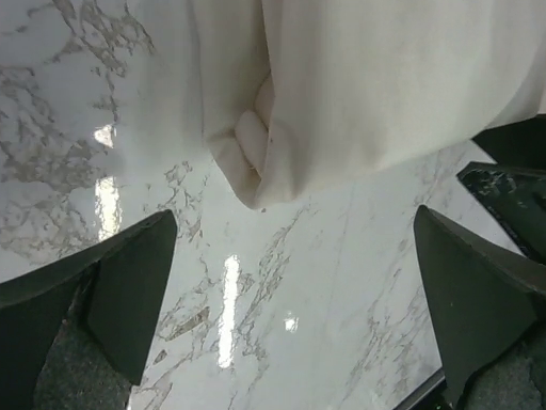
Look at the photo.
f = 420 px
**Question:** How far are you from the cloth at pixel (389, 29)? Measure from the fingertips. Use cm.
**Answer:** Roughly 7cm

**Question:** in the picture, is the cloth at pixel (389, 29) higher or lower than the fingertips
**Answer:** Higher

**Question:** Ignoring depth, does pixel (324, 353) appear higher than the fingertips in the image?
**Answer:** No

